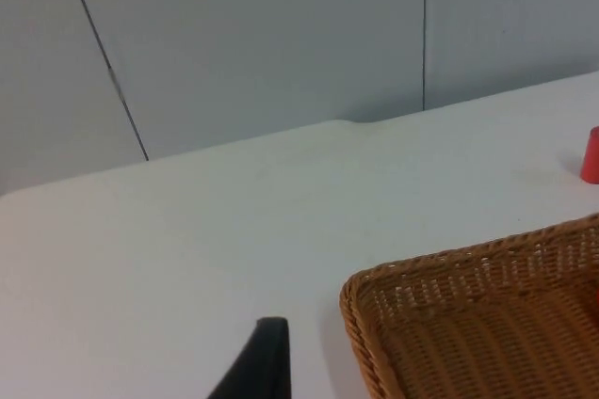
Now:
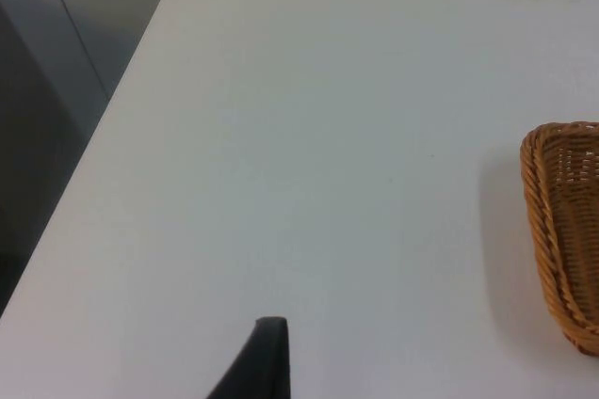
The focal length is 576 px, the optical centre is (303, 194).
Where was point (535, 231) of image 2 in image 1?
[368, 383]
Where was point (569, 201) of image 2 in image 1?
[397, 334]
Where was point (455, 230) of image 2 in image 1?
[309, 392]
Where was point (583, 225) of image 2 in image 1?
[413, 354]
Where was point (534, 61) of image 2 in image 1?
[340, 206]
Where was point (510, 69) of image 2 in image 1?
[323, 218]
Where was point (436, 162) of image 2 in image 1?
hidden
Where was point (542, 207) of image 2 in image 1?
[369, 357]
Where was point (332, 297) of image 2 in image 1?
out of view
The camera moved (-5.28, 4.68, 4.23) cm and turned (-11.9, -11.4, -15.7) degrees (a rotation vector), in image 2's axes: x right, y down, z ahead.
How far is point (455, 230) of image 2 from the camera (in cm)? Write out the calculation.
Match in image 1: (309, 392)
Lens distortion: small
Corrected for the turn = (309, 392) rotated by (11.9, 11.4, 15.7) degrees = (385, 278)
Disparity in x = 385 − 455 = -70 px
Pixels from centre = 385 − 303 = 82 px
Depth = (focal length × move right − pixels from centre × move ahead) / disparity = (576 × (-5.28) − 82 × 4.23) / (-70) = (-3041.28 − 346.86) / (-70) = -3388.14 / (-70) = 48.4 cm
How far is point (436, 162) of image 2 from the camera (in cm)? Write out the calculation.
Match in image 1: hidden, so can't triangulate
Depth ≈ 53.9 cm
